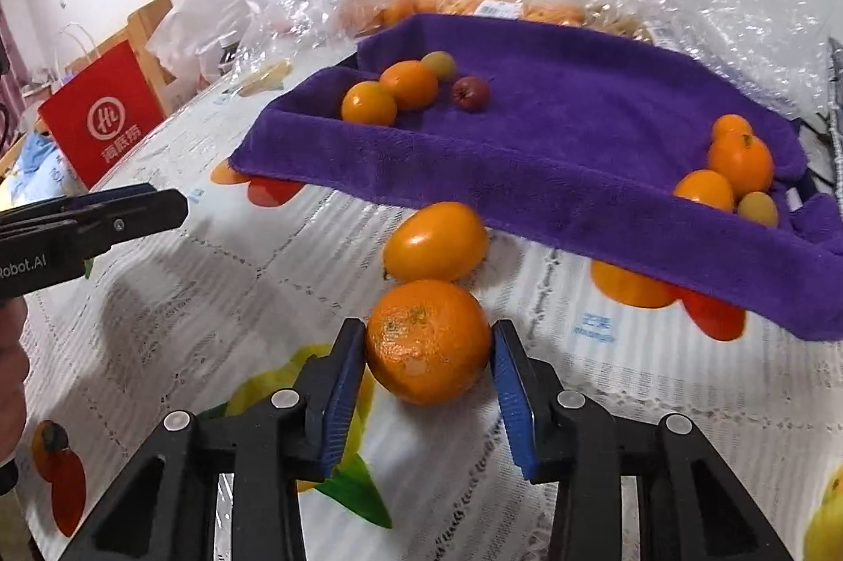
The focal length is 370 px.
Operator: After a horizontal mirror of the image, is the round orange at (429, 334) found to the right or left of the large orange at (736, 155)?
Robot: right
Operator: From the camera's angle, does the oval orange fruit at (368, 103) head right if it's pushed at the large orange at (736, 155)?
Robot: yes
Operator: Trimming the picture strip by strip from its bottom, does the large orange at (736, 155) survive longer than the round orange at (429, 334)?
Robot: yes
